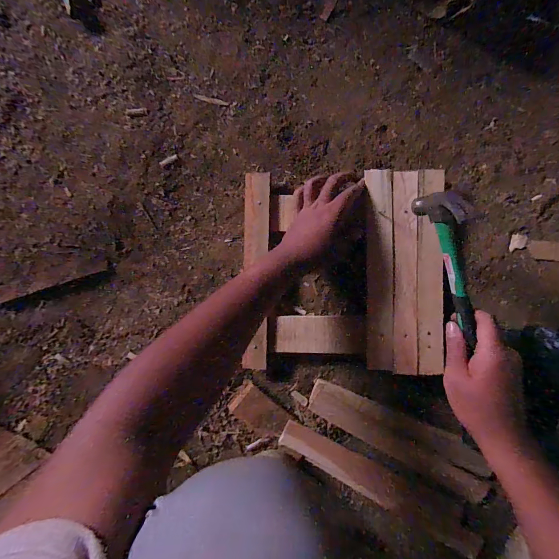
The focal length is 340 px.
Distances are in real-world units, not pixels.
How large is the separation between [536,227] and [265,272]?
40.6 cm

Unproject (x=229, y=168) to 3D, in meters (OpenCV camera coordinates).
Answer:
(-0.075, -0.173, 0.517)

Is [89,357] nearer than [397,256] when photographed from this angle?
No

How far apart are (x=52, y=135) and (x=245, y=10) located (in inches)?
13.76

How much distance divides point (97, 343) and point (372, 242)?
446 millimetres

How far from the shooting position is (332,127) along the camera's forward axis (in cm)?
48.3

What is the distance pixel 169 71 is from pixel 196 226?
0.24 meters

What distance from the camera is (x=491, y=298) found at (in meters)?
0.47

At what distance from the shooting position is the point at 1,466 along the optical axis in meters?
0.54

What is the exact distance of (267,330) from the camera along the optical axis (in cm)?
51.8

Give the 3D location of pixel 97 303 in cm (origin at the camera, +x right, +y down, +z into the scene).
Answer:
(-27.7, 3.4, 55.6)

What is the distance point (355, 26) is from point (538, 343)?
517 mm

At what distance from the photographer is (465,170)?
462mm

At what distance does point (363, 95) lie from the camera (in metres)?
0.47

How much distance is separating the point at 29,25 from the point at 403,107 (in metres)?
0.59

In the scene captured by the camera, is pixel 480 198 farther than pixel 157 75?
No

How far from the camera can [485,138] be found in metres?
0.45

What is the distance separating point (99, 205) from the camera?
0.54m

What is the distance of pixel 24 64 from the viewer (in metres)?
0.53

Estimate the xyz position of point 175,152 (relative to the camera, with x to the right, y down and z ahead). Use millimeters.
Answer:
(-158, -199, 524)
